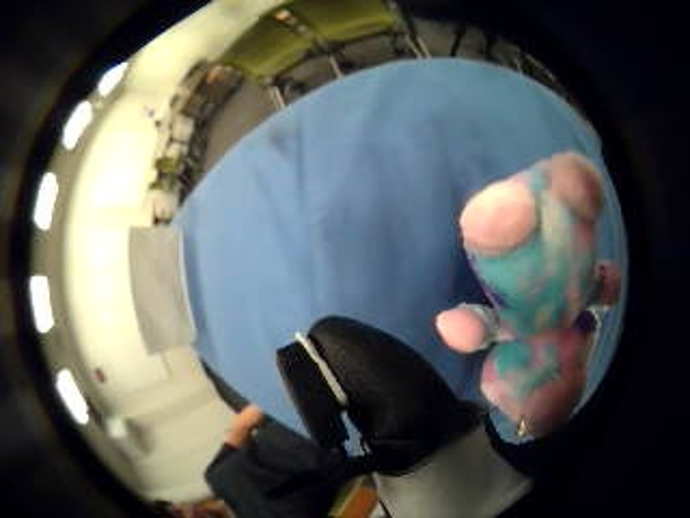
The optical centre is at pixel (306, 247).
pixel (x=374, y=268) z-depth ... 0.121 metres
pixel (x=354, y=132) z-depth ... 0.122 metres
pixel (x=408, y=130) z-depth ... 0.096 metres
